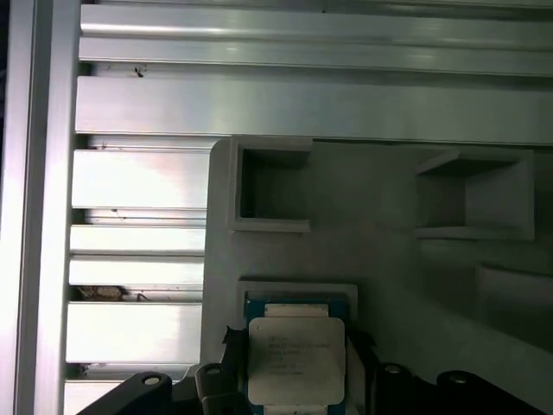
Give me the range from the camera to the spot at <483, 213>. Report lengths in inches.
The depth is 6.5 inches.

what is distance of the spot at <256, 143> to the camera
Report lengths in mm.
Approximately 140 millimeters.

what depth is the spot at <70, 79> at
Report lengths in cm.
The depth is 18.2 centimeters.

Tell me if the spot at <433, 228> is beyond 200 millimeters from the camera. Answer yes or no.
No.

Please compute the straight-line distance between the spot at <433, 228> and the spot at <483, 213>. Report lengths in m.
It's about 0.027 meters.

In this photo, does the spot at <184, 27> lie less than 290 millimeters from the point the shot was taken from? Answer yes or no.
Yes.

